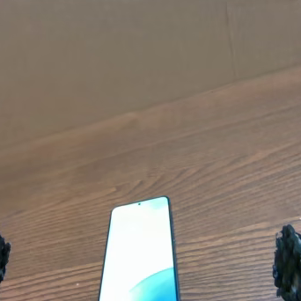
How far forward along the approach axis does the phone at pixel (142, 250) sit relative to the gripper's fingertips, in mm?
Answer: Roughly 146 millimetres.
